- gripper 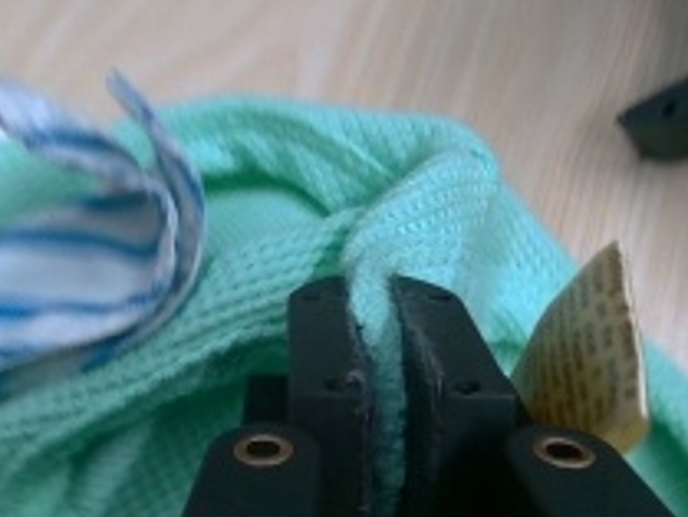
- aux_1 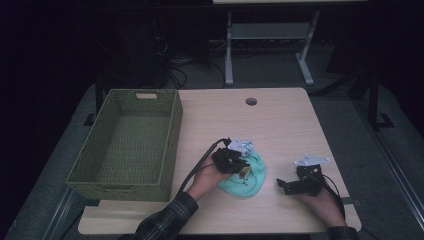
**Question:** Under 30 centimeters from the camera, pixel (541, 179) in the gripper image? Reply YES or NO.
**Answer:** YES

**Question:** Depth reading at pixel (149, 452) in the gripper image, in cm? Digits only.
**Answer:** 11.3

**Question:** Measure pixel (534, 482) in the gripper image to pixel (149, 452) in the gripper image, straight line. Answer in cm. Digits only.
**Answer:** 6.9

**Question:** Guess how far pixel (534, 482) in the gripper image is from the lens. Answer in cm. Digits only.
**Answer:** 6.6

